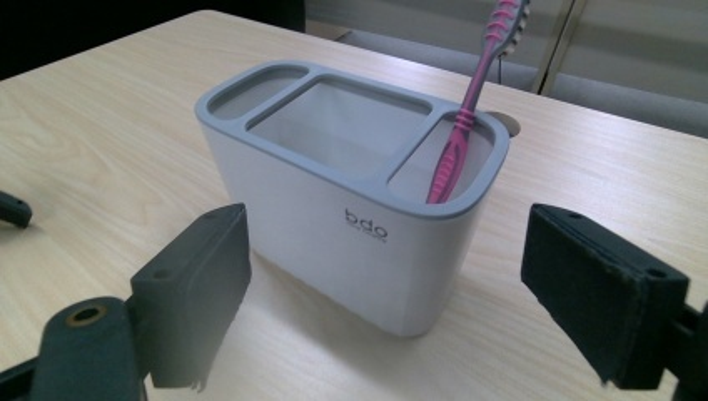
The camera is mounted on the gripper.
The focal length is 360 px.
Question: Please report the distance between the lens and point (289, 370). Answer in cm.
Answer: 20.2 cm

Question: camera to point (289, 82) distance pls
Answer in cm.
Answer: 22.5 cm

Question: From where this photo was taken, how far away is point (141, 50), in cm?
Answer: 51.6 cm

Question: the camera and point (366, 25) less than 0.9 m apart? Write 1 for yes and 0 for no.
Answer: 0

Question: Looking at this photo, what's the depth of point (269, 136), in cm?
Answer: 19.8 cm

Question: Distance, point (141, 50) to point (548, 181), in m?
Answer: 0.552 m

